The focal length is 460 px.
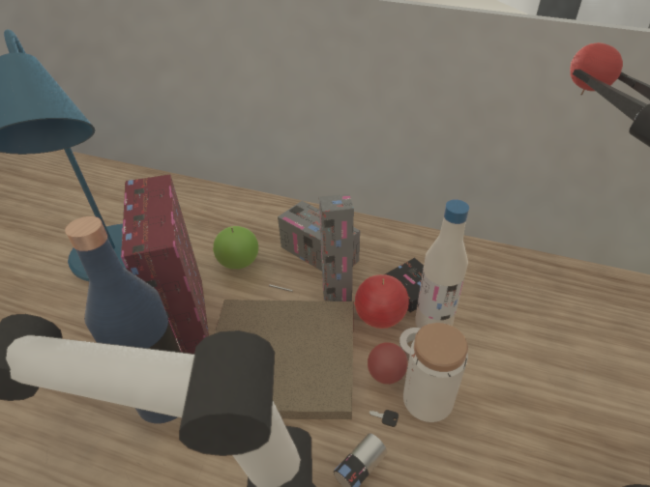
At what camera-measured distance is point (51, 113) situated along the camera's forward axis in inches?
20.29

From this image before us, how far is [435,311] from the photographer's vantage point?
0.666m

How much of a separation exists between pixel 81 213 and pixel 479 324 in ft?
2.596

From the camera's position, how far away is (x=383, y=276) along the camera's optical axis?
2.296 ft

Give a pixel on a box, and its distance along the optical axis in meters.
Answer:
[337,246], 0.668 meters

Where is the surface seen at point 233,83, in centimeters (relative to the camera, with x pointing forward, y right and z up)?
(107.2, -20.6, 36.5)

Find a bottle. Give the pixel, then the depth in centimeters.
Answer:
(444, 269), 61.0 centimeters

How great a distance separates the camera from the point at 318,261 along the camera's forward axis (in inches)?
31.77

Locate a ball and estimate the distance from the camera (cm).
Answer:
(387, 363), 61.1 cm

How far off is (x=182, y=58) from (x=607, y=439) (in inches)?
43.08

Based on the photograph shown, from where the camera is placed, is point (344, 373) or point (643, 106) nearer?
point (643, 106)

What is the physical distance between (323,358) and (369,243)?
0.285 metres

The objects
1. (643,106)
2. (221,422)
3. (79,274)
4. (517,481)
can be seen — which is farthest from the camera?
(79,274)

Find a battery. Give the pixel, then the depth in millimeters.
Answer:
(361, 462), 535 millimeters

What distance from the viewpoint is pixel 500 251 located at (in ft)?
2.765

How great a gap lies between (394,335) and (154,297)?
357 millimetres

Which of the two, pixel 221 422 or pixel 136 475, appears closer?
pixel 221 422

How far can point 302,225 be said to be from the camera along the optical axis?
2.618ft

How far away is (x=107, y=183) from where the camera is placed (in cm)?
104.1

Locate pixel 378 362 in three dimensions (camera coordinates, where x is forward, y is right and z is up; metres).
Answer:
(0.615, 0.073, -0.161)

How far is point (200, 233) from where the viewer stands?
90.6 cm
